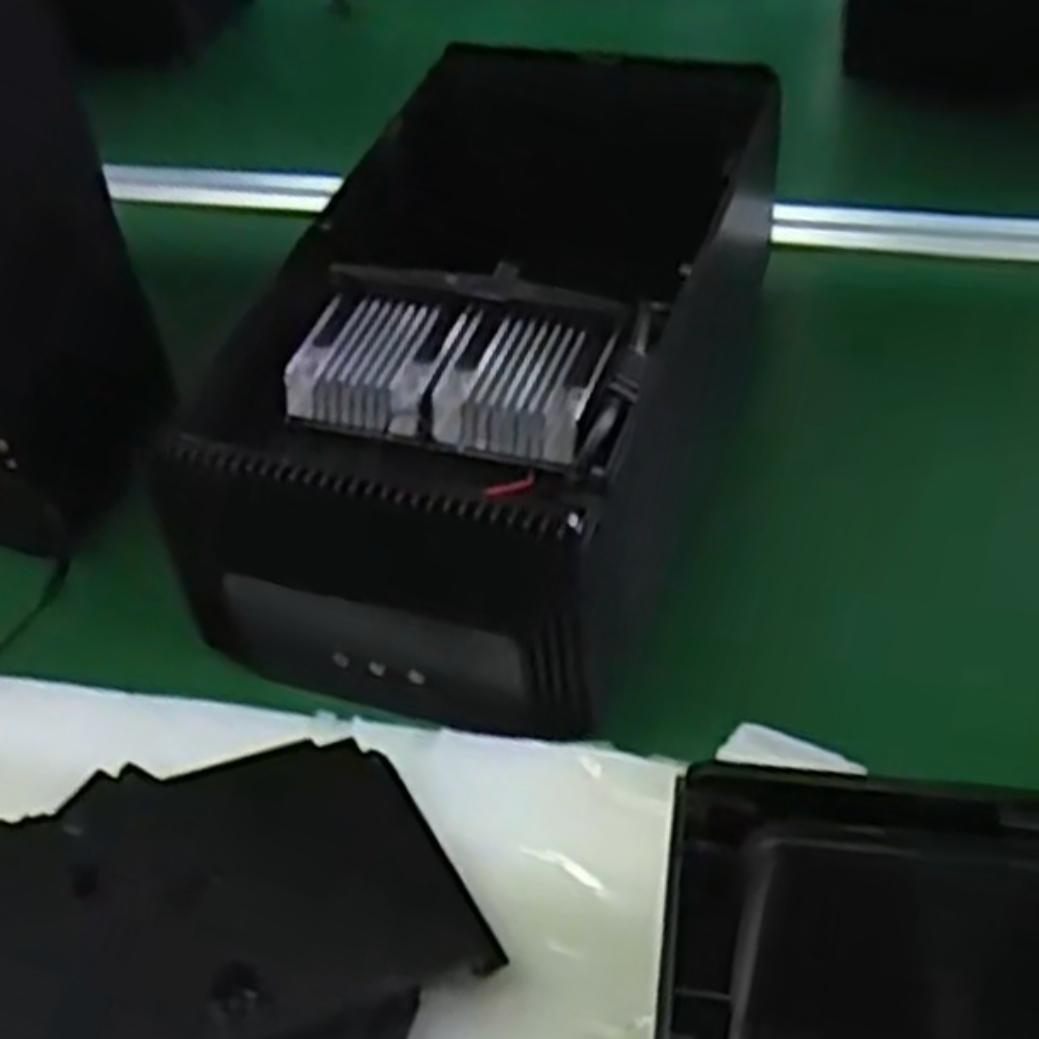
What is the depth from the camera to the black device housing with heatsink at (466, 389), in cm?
63.4
